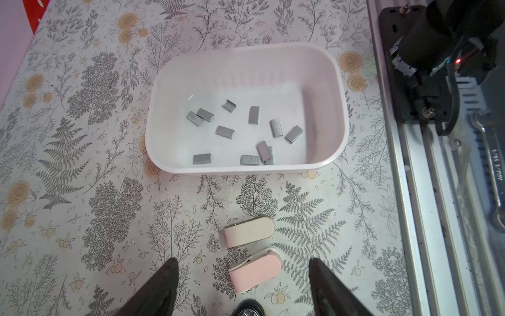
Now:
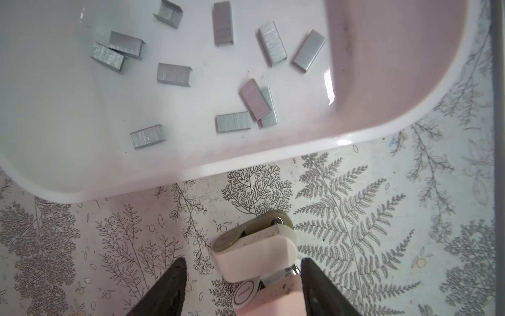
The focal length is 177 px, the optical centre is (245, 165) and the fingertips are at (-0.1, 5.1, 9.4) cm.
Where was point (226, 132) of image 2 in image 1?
[245, 164]
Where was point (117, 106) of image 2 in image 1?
[190, 141]
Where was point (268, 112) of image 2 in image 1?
[270, 158]
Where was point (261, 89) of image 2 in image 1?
[268, 147]
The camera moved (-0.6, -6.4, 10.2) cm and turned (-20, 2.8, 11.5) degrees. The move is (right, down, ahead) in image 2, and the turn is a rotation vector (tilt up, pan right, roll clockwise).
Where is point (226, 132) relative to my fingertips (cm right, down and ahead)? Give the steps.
In image 1: (245, 164)
Lens distortion: small, but non-square pixels can throw off triangulation
Estimated depth ≈ 15.0 cm
Right of the camera ≈ -1.6 cm
Down from the camera ≈ -2.6 cm
Offset = (right, down, depth) - fingertips = (-1.6, -2.6, 15.0) - (-0.1, 5.1, 9.4) = (-1.5, -7.7, 5.6) cm
If I closed now, would that point be between the fingertips? no
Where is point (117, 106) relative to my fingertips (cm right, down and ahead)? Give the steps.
In image 1: (190, 141)
Lens distortion: small
Corrected for the turn = (190, 141) rotated by (20, -2.8, -11.5) degrees = (163, 86)
Disparity in x = 163 - 117 = 46 px
Pixels from centre = 163 - 245 = -82 px
Depth = (focal length * move right - pixels from centre * move ahead) / disparity = (177 * (-0.6) - (-82) * 10.2) / 46 = (-106.2 - (-836.4)) / 46 = 730.2 / 46 = 15.9 cm
Right of the camera ≈ -11.5 cm
Down from the camera ≈ -5.0 cm
Offset = (right, down, depth) - fingertips = (-11.5, -5.0, 15.9) - (-0.1, 5.1, 9.4) = (-11.4, -10.1, 6.5) cm
If I closed now, would that point be between the fingertips? no
